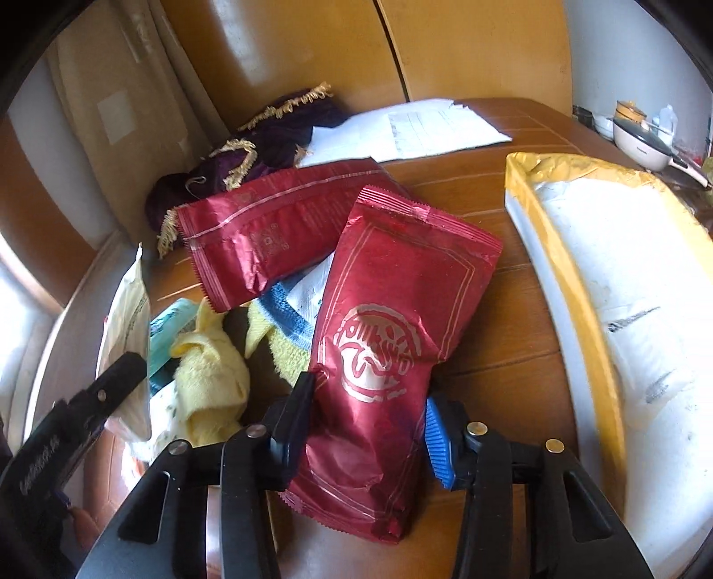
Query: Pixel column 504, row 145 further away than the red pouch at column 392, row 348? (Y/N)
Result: Y
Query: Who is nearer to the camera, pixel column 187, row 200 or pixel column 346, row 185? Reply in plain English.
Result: That would be pixel column 346, row 185.
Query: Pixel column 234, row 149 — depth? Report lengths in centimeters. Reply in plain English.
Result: Maybe 33.1 cm.
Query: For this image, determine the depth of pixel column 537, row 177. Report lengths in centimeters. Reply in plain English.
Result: 15.9 cm from the camera.
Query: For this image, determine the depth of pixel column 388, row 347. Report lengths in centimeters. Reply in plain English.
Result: 9.8 cm or so.
